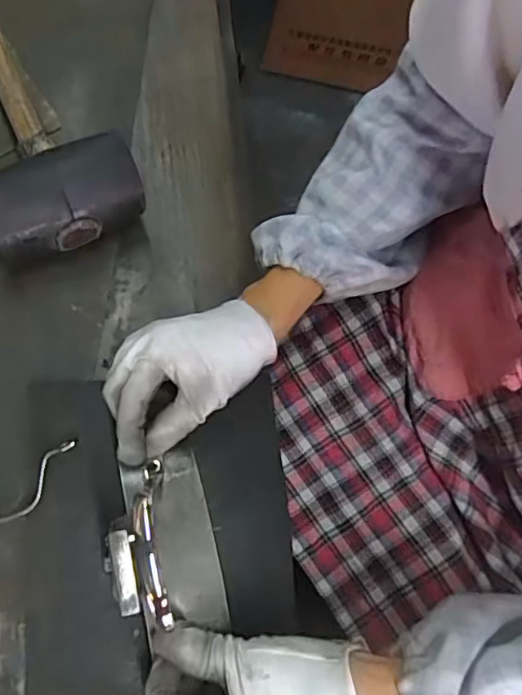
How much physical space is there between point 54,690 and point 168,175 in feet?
1.270

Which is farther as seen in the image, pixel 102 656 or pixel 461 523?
pixel 461 523

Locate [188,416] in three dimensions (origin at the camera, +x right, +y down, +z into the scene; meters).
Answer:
(-0.052, 0.044, 0.380)

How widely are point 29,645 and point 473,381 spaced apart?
35.3 centimetres

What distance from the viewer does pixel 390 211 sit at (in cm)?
42.4

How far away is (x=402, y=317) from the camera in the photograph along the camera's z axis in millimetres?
497

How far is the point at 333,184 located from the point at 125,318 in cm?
18.5

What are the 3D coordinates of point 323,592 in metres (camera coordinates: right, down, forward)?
(0.041, 0.191, 0.489)

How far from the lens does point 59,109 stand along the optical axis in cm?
46.7

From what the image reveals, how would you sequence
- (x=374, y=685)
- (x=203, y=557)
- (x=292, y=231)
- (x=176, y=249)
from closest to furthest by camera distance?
(x=374, y=685), (x=203, y=557), (x=292, y=231), (x=176, y=249)

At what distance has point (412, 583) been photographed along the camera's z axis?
49.1 centimetres

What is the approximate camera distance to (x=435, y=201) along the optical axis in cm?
43.1

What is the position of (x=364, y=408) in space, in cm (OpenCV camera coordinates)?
(7.4, 4.6, 48.7)

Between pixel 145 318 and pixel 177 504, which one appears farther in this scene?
pixel 145 318

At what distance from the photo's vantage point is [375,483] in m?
0.492

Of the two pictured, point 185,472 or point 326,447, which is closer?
point 185,472

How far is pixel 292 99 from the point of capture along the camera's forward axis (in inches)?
53.03

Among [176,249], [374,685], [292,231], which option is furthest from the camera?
[176,249]

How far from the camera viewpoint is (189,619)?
14.09 inches

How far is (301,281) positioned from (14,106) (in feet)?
0.878

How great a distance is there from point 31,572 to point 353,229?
0.323 meters

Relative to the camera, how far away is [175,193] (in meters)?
0.480

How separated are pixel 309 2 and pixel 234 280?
0.987m
